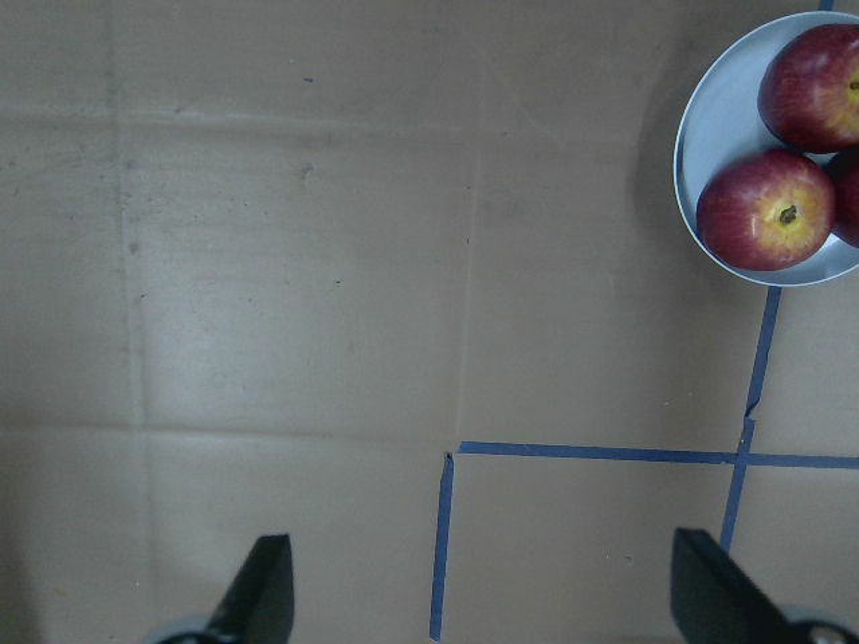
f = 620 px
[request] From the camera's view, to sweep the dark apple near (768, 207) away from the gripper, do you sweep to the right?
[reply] yes
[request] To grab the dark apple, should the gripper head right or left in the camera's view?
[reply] right
